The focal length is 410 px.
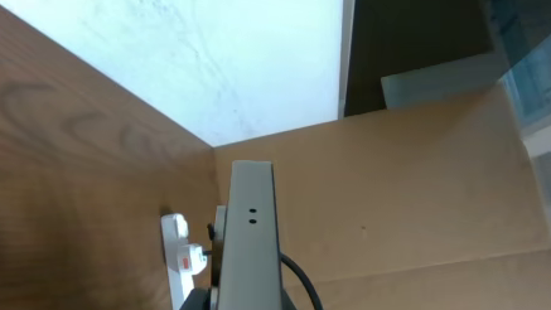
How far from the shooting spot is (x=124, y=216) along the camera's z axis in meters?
0.581

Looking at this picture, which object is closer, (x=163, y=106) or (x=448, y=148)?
(x=163, y=106)

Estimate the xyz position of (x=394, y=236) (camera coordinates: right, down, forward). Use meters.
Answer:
(0.290, 0.202, 1.034)

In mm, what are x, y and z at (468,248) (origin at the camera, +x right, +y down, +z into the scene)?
(452, 222, 995)

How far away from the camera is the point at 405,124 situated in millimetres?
1078

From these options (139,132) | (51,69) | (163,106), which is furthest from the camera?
(163,106)

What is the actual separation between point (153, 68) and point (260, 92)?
24.8 centimetres

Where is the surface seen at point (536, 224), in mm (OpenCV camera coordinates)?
(594, 161, 977)

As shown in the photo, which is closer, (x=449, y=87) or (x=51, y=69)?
(x=51, y=69)

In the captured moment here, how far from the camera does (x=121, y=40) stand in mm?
526

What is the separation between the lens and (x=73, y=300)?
1.395ft

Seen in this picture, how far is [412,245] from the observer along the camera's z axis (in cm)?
102.2

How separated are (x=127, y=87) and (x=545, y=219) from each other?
95.0 cm

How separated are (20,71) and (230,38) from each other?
0.886 ft

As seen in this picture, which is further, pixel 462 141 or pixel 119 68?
pixel 462 141

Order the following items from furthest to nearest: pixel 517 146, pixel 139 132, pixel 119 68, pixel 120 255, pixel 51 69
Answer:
pixel 517 146, pixel 139 132, pixel 119 68, pixel 120 255, pixel 51 69

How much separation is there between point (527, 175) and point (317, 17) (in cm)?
72.5

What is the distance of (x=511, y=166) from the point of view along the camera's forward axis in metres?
1.008

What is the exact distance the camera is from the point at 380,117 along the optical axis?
109.6cm

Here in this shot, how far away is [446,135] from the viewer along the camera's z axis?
105.1 centimetres

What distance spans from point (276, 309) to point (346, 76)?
767 mm

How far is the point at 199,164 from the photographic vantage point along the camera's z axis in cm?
102.9

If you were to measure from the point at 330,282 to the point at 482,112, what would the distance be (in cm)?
56.2
